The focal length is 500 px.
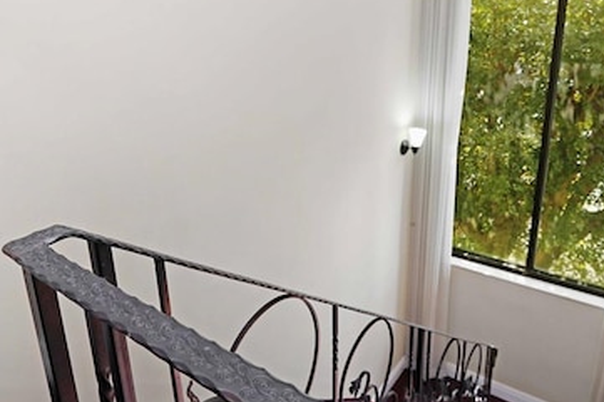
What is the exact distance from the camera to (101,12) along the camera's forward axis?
172 cm

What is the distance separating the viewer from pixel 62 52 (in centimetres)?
165

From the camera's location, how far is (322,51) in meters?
2.84

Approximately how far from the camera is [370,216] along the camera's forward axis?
383cm

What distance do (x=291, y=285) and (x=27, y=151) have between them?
177 cm

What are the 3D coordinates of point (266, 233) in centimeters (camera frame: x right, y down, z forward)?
(-19, 16, 275)

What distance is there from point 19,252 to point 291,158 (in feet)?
6.16

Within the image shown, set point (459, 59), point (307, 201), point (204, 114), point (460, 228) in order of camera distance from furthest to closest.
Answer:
point (460, 228) > point (459, 59) > point (307, 201) > point (204, 114)

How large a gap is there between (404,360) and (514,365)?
102cm

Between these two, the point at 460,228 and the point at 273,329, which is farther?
the point at 460,228

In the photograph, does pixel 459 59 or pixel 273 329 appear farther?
pixel 459 59

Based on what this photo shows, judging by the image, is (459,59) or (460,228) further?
(460,228)

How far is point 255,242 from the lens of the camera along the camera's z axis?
2678mm

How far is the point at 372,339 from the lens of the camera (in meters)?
4.37

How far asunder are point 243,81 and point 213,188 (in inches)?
20.7

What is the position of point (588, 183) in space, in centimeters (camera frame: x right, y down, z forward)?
(217, -14, 380)

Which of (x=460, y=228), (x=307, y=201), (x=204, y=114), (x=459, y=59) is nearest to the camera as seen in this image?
(x=204, y=114)

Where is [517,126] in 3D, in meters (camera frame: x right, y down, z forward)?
(1.72, -0.60, 3.94)

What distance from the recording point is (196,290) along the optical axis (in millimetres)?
2447

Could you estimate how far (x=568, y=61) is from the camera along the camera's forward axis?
3.60m

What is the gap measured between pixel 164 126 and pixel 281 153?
0.80m

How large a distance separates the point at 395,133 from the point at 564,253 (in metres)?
1.67

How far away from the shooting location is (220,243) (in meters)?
2.46
